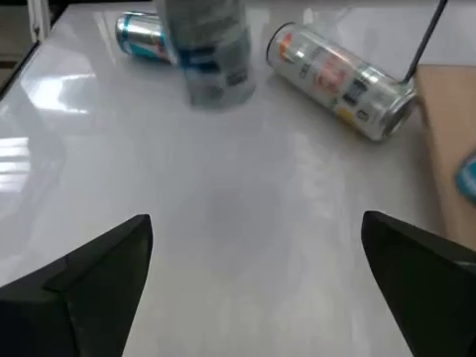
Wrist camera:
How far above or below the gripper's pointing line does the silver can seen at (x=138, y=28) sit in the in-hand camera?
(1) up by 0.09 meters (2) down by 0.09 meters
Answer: 1
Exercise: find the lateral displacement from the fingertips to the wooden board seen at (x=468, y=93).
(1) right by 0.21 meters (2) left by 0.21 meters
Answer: 1
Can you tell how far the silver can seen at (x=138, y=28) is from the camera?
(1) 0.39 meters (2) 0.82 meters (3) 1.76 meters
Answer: 1
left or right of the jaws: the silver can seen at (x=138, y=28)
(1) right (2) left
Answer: 2
